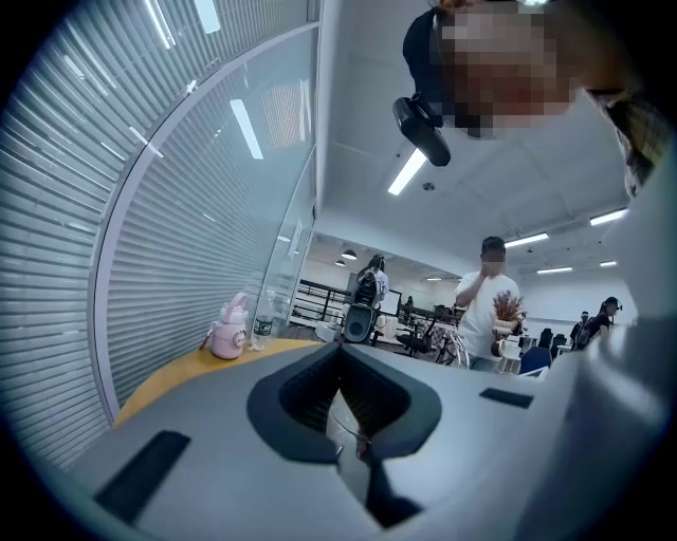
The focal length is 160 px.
For the spot at pixel x=266, y=170 and the pink cup, whose distance to the camera is larger? Reply in plain English.
Given the spot at pixel x=266, y=170 and the pink cup, the farther one from the lens is the spot at pixel x=266, y=170.

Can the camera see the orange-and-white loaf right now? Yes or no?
no

Tell me if the spot at pixel x=253, y=147 is beyond 1m from the camera. Yes or no?
no

